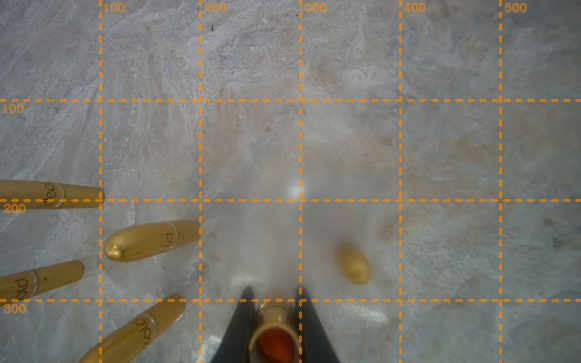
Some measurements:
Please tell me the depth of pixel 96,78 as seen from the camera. Pixel 96,78 sits about 20.6 centimeters away.
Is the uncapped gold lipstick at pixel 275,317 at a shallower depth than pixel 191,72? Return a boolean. true
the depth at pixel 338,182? The depth is 16.0 centimeters.
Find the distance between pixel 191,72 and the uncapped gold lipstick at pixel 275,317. About 20.1 centimeters apart.
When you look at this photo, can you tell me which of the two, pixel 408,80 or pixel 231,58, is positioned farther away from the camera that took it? I think pixel 231,58.
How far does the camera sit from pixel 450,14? Around 16.0 centimeters.
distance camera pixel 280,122 17.3 centimeters from the camera.
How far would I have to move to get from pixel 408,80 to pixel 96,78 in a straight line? About 29.2 centimeters.
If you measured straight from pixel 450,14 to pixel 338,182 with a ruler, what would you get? The distance is about 15.3 centimeters.
